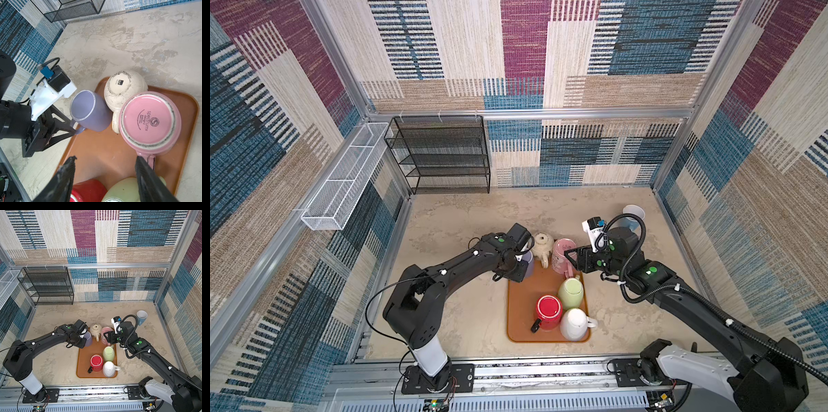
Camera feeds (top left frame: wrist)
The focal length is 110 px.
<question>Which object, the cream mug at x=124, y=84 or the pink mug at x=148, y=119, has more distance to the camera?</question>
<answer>The cream mug</answer>
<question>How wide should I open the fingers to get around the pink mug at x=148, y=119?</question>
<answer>8.3 centimeters</answer>
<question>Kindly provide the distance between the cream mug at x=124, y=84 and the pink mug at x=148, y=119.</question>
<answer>9.2 centimeters</answer>
